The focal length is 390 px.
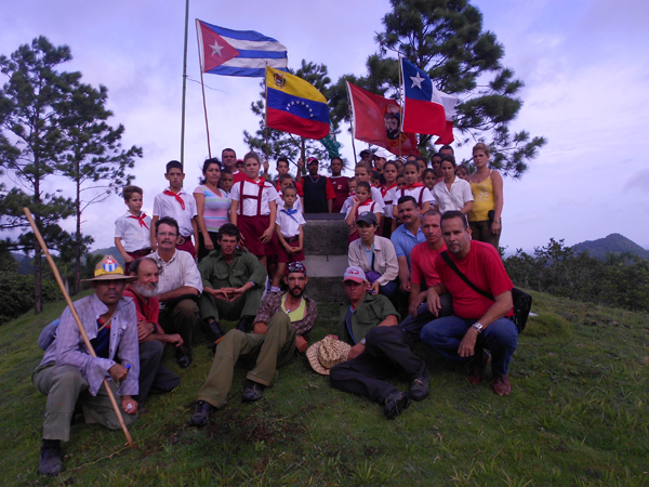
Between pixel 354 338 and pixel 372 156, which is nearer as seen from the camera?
pixel 354 338

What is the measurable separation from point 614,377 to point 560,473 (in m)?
1.90

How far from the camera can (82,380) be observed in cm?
296

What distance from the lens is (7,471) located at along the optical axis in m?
2.80

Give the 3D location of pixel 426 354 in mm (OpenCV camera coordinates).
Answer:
(1109, 1203, 4281)

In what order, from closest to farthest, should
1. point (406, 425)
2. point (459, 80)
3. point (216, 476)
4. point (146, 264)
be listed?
point (216, 476) → point (406, 425) → point (146, 264) → point (459, 80)

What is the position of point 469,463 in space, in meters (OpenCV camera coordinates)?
(0.94, 1.43, 2.56)

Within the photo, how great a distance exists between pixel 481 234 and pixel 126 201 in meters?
4.76

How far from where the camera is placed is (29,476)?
2686mm

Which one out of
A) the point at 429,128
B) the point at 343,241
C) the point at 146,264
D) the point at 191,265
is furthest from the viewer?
the point at 429,128

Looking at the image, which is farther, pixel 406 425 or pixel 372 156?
pixel 372 156

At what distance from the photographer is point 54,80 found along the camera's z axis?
17359 mm

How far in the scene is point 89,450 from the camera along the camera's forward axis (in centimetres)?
290

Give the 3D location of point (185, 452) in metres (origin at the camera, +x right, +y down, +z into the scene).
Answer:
(-0.97, 1.46, 2.75)

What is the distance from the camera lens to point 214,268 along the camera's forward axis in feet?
15.8

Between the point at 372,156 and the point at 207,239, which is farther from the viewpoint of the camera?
the point at 372,156

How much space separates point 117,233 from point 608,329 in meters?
6.95

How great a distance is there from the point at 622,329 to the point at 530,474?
4627 mm

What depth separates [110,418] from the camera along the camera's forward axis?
10.3 feet

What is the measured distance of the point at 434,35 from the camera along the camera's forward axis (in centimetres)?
1349

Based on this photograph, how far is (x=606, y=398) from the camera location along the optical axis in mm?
3355

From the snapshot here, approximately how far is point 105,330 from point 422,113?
22.5 feet

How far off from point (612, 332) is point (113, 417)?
20.6 feet
